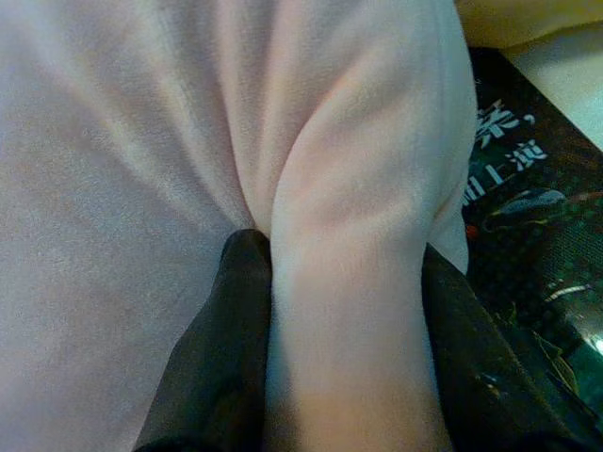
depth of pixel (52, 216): 83 mm.
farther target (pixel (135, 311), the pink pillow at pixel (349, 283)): Pixel (135, 311).
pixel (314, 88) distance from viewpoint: 69 mm.
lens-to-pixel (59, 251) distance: 83 mm.
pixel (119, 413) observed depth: 81 mm.
